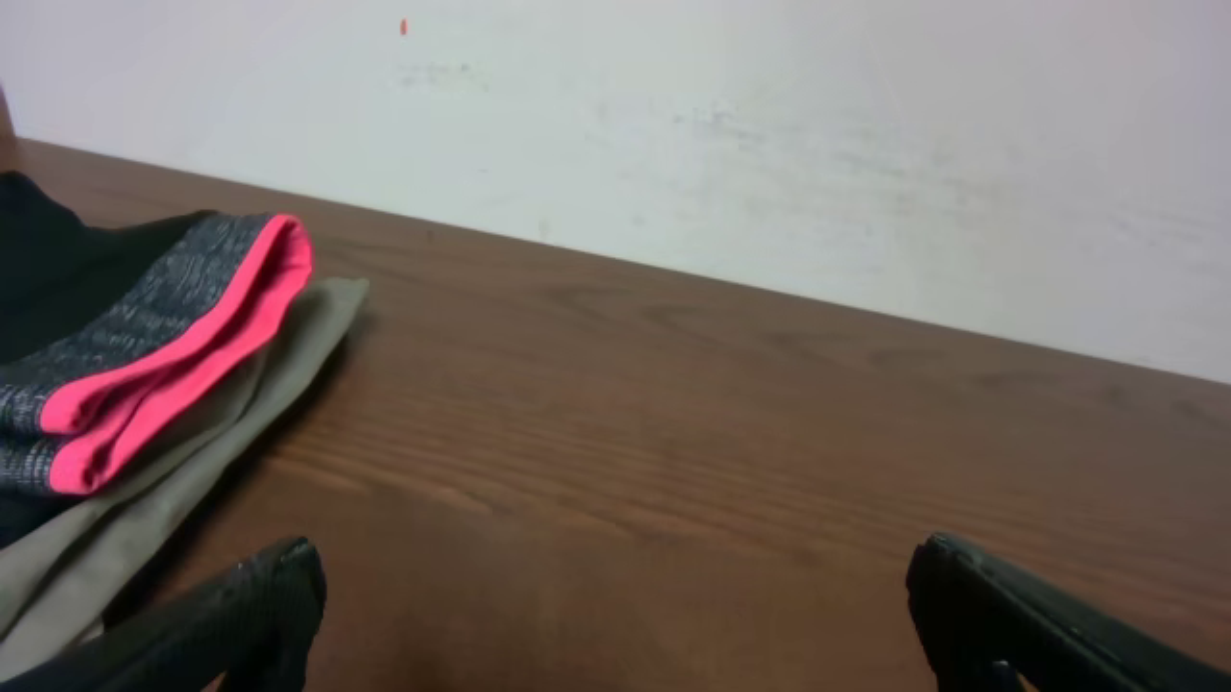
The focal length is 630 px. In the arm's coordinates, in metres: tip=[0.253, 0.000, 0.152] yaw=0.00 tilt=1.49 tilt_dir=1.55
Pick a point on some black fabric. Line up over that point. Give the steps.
Black fabric: pixel (74, 266)
Where the gripper would land: below the image
Offset right in the image ≈ -0.242 m
Offset up in the image ≈ 0.203 m
Image right, in the arm's axes = (cos(yaw), sin(yaw)) = (cos(0.00), sin(0.00)) = (1.000, 0.000)
Image up, in the arm's axes = (-sin(yaw), cos(yaw)) = (0.000, 1.000)
Move = offset right × image right + offset up × image up = -0.242 × (1.000, 0.000) + 0.203 × (0.000, 1.000) = (-0.242, 0.203) m
New position = tip + move = (0.253, 0.000) + (-0.242, 0.203) = (0.011, 0.203) m
Distance to move = √((-0.242)² + 0.203²) = 0.316 m
Lined up already (within 0.02 m)? 0.316 ≥ 0.02, so no
